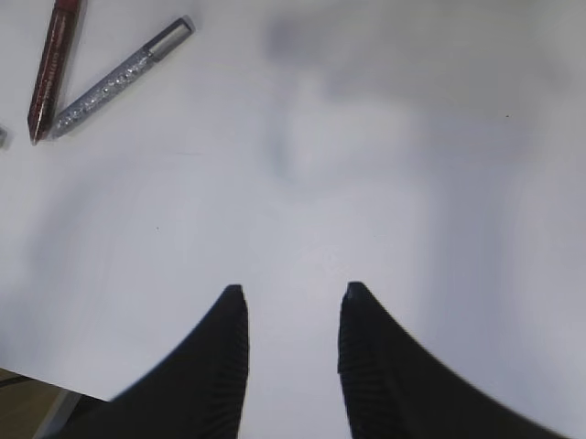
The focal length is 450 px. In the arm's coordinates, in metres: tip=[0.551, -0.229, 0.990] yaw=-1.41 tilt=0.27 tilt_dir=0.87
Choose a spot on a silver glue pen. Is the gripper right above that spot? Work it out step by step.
Silver glue pen: pixel (151, 54)
Spot straight below the gripper: (335, 179)
Error right in the picture ≈ -0.125 m
Error up in the picture ≈ 0.082 m
Picture right, in the arm's axes = (cos(yaw), sin(yaw)) = (cos(-1.41), sin(-1.41)) = (0.160, -0.987)
Picture up, in the arm's axes = (-sin(yaw), cos(yaw)) = (0.987, 0.160)
Move = error right * picture right + error up * picture up = -0.125 * (0.160, -0.987) + 0.082 * (0.987, 0.160) = (0.061, 0.136) m
Goal = tip + move = (0.551, -0.229) + (0.061, 0.136) = (0.612, -0.093) m
Length of the move = sqrt(0.061^2 + 0.136^2) = 0.149 m
Lined up (within 0.02 m)? 0.149 >= 0.02, so no
